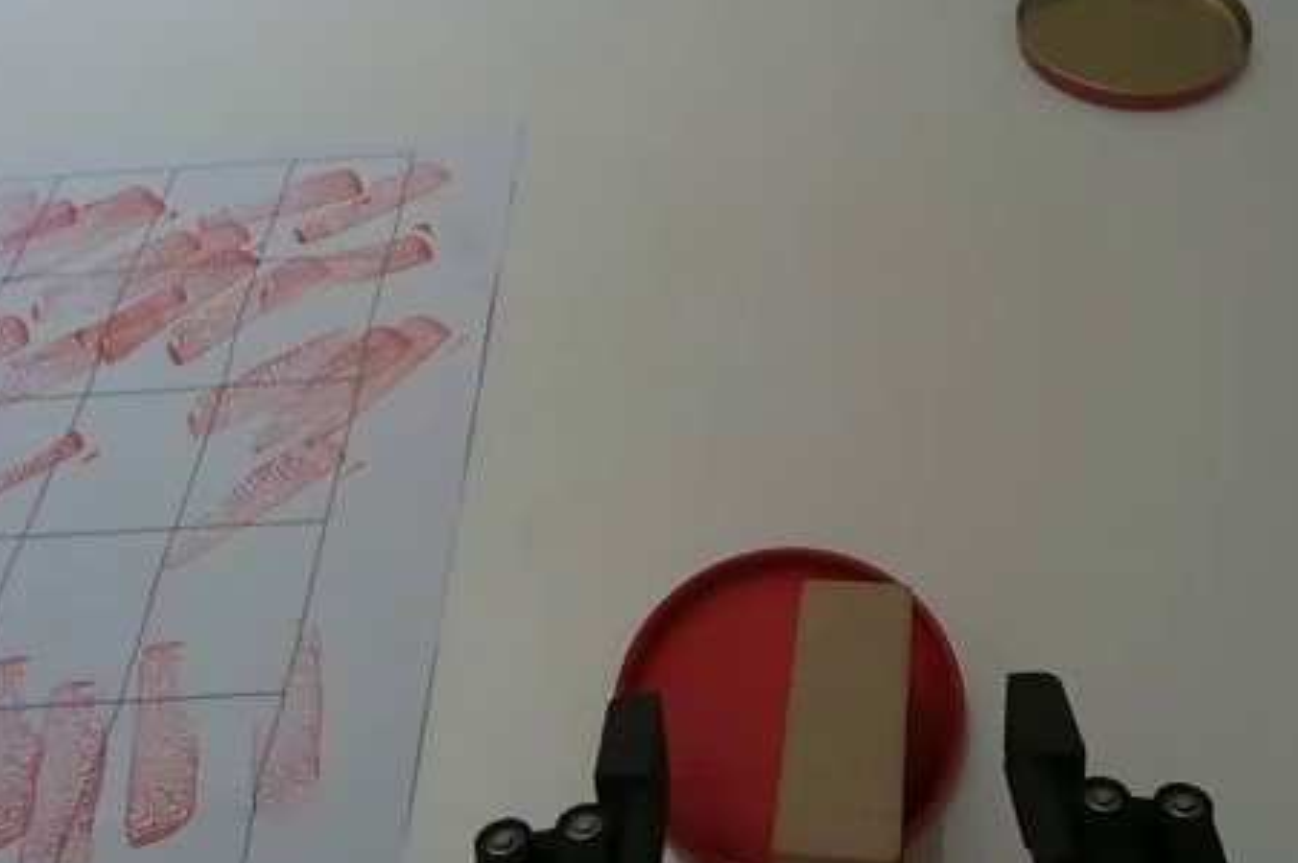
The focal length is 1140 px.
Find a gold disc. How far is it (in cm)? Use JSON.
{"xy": [1129, 27], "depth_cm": 32.9}
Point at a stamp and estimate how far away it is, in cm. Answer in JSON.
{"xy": [850, 734], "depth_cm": 17.8}
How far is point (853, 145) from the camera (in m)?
0.310
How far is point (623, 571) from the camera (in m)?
0.240
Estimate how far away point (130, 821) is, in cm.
21.2
